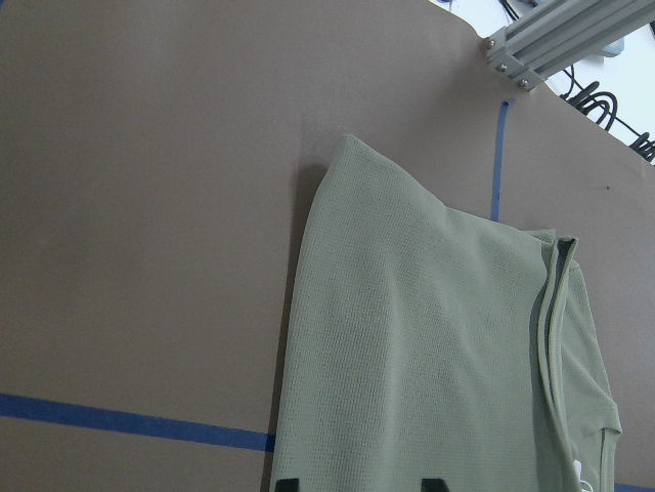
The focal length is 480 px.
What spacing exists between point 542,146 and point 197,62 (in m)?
0.368

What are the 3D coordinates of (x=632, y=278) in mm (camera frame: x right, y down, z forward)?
(351, 34, 546)

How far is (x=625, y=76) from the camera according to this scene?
865mm

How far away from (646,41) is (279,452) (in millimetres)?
1084

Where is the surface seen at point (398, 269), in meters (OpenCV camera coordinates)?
(0.054, 0.016, 0.367)

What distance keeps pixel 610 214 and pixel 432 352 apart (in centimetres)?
32.9

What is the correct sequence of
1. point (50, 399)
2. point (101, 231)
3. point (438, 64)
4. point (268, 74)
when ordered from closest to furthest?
point (50, 399) < point (101, 231) < point (268, 74) < point (438, 64)

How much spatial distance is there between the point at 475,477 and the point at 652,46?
99.8 centimetres

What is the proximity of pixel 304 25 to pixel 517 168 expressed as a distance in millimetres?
250

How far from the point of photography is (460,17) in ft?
1.541

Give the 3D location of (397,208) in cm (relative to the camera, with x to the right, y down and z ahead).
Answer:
(5.5, -3.2, 37.8)

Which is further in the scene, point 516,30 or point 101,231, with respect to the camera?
point 516,30

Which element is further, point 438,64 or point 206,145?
point 438,64

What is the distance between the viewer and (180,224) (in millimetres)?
286

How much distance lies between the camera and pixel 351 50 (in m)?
0.389

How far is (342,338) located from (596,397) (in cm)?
29.4

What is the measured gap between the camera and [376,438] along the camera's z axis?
1.033 feet

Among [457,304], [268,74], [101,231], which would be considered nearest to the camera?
[101,231]

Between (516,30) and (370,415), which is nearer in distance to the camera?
(370,415)

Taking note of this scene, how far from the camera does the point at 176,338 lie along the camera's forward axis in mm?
271

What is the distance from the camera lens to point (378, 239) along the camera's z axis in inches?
14.29

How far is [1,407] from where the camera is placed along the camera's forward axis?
224mm

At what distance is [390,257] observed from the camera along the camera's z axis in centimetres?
36.6
